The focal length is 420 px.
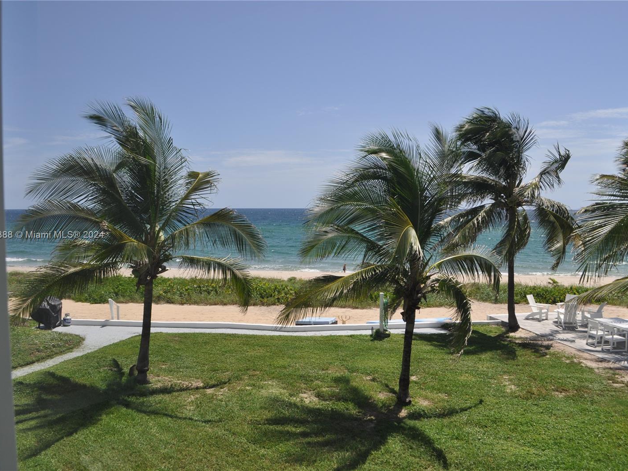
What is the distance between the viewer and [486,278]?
659 centimetres

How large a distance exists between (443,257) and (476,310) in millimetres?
11220

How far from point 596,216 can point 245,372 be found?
6.25 m

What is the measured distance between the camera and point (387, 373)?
824cm

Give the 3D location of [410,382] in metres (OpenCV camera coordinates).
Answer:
(1.77, 2.71, 7.79)

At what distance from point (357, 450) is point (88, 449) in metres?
2.97

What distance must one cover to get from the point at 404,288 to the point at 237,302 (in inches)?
459

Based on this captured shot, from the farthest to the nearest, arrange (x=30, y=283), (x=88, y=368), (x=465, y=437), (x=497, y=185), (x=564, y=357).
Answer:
(x=497, y=185) → (x=564, y=357) → (x=88, y=368) → (x=465, y=437) → (x=30, y=283)

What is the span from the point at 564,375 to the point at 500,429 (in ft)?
10.7

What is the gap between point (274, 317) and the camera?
15034 mm

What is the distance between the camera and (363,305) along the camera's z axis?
17.2 m

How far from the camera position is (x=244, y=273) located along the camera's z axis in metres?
7.74

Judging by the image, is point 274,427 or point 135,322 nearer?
point 274,427

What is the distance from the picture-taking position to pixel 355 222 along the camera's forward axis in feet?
21.7

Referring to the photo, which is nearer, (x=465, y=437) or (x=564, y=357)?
(x=465, y=437)

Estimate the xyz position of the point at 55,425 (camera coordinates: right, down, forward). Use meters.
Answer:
(-2.16, 1.58, 3.56)

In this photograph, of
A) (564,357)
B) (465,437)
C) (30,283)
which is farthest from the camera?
(564,357)

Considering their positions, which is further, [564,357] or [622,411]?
[564,357]

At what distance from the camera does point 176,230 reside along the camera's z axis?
7.43 meters

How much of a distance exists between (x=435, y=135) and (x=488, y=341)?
644 cm

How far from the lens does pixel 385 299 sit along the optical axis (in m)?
14.7

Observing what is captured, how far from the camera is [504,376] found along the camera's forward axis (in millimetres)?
8059

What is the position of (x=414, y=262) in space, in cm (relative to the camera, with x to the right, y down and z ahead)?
(153, 41, 642)
